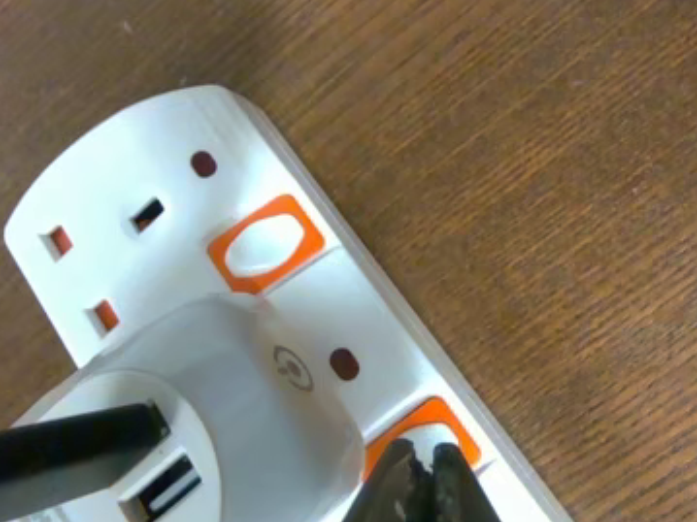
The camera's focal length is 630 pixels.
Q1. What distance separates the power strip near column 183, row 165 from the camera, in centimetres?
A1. about 14.7 centimetres

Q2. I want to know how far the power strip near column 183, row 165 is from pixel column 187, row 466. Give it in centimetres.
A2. about 7.0 centimetres

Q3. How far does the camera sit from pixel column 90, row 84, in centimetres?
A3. about 19.2 centimetres

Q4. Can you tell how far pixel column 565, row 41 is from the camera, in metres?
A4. about 0.141 metres

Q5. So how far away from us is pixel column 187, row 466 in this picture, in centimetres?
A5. about 10.4 centimetres

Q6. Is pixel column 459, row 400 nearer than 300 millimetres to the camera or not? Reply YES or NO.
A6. YES

